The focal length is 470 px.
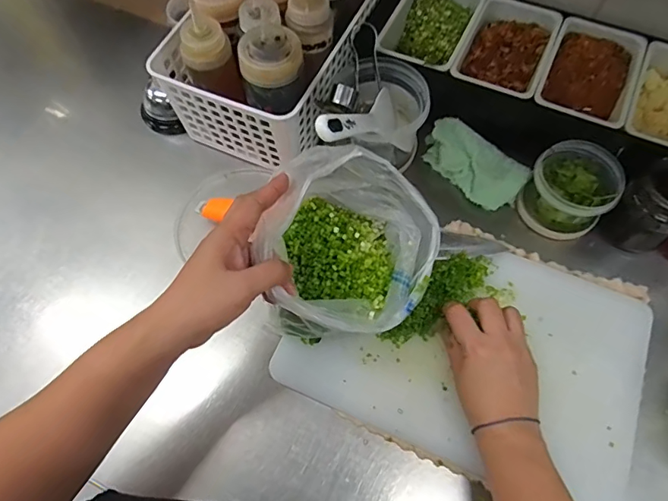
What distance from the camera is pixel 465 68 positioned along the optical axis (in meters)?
0.531

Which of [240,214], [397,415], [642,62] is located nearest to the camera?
[240,214]

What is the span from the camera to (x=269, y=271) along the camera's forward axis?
12.77 inches

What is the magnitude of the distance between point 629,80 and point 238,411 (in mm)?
533

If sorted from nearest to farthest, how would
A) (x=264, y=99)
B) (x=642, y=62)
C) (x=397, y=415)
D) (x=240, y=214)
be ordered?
(x=240, y=214) < (x=397, y=415) < (x=264, y=99) < (x=642, y=62)

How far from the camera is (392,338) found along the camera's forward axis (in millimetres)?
448

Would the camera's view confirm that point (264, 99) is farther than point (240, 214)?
Yes

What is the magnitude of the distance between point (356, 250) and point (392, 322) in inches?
3.14

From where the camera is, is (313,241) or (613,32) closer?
(313,241)

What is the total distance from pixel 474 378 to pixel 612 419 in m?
0.144

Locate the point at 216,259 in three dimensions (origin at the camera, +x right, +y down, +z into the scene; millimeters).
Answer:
(-80, 6, 320)

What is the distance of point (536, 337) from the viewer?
1.483 ft

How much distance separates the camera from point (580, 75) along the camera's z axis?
511 mm

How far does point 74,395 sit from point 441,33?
0.534m

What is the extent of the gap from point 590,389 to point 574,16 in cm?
41.6

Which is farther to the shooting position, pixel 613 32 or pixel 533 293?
pixel 613 32

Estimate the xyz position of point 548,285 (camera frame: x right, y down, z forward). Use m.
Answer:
(0.216, 0.036, 0.472)

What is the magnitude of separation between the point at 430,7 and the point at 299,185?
335mm

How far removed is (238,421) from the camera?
1.424 feet

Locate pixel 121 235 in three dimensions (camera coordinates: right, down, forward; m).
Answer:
(-0.372, -0.026, 0.818)

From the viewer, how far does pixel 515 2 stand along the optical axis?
55.2cm

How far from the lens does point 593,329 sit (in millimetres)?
444

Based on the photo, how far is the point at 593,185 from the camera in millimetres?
485
